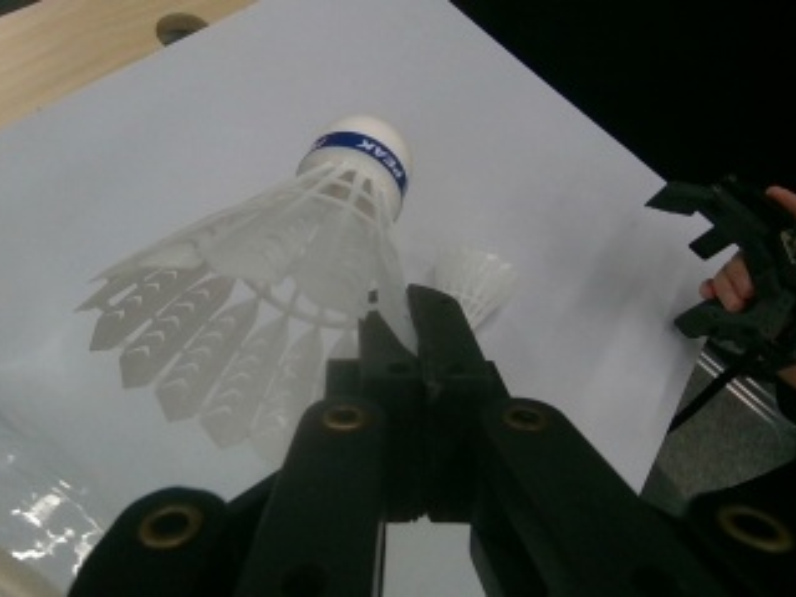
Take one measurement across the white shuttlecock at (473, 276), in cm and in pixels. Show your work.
Physical size: about 5.1 cm
Endpoints: (451, 252), (500, 305)
Apparent size = sqrt((500 - 451)^2 + (305 - 252)^2) = 72 px
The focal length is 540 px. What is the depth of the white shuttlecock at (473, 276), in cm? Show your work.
Depth = focal length * physical size / apparent size = 540 * 5.1 / 72 = 38.2 cm
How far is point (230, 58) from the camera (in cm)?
43.9
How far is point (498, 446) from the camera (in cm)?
6.5
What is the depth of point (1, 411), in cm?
28.8
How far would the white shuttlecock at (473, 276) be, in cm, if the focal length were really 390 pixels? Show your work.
Depth = focal length * physical size / apparent size = 390 * 5.1 / 72 = 27.6 cm
